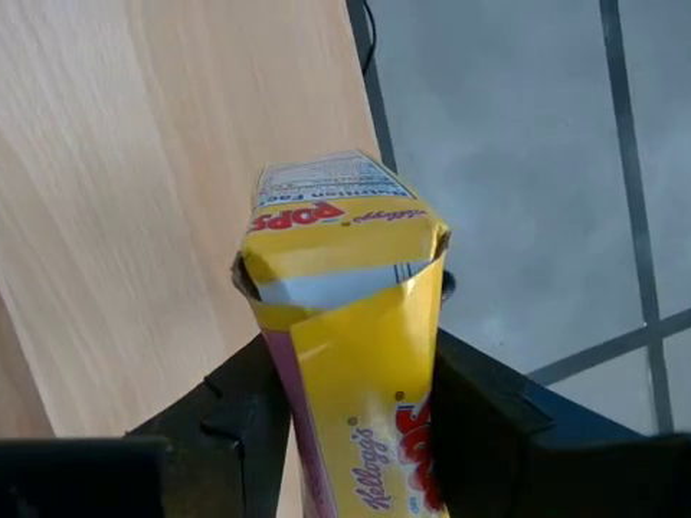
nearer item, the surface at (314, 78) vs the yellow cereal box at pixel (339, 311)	yellow cereal box at pixel (339, 311)
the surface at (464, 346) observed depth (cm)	9.1
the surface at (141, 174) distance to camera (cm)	21.6
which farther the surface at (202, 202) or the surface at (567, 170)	surface at (567, 170)
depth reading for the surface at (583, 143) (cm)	152.3
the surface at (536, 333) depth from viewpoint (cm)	153.1
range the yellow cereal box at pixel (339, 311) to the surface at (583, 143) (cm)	167.5
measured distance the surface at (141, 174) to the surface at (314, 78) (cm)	9.9
